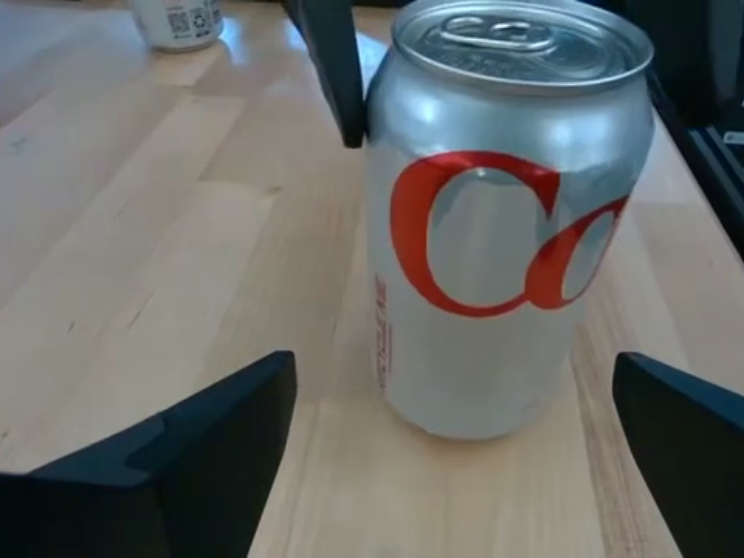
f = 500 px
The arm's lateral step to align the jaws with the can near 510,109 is 1 centimetre to the right.
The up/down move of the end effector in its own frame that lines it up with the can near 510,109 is 5 centimetres up.
